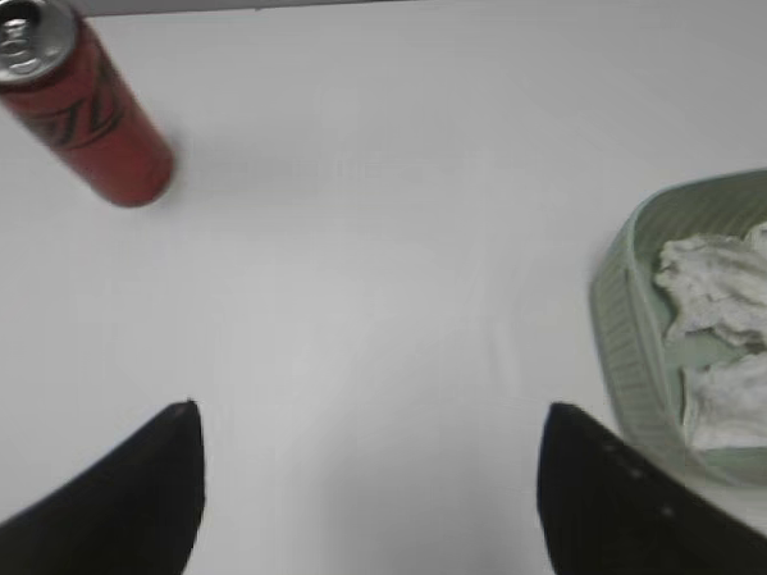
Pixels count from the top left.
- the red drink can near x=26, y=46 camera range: 258 millimetres
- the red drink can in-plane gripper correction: left 138 millimetres, then up 69 millimetres
